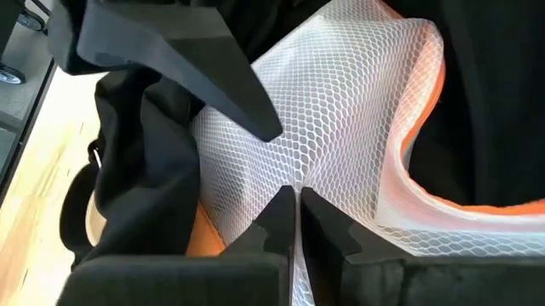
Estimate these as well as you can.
(1) The spot at pixel [341, 144] vs the spot at pixel [62, 163]: is the first one nearer the camera?
A. No
B. Yes
Solution: B
(2) camera to the spot at pixel [258, 180] distance pls
A. 12.4 centimeters
B. 24.4 centimeters
Solution: A
(3) Checking: how far is the spot at pixel [36, 189] from my camera right now?
A. 127.3 centimeters
B. 29.1 centimeters
C. 60.9 centimeters
D. 13.9 centimeters
Solution: B
(4) distance camera the spot at pixel [48, 116]
A. 45.9 centimeters
B. 23.0 centimeters
C. 32.5 centimeters
D. 16.3 centimeters
Solution: C
(5) Could you work out the distance between the spot at pixel [307, 184] and the spot at pixel [48, 116]?
A. 75.1 centimeters
B. 35.6 centimeters
Solution: B
(6) Quick sanity check: the spot at pixel [307, 184] more than 19 centimeters out from the camera?
A. No
B. Yes
Solution: A
(7) What's the straight distance from the spot at pixel [36, 189] over to the spot at pixel [258, 180]?
A. 61.5 centimeters
B. 29.7 centimeters
Solution: B
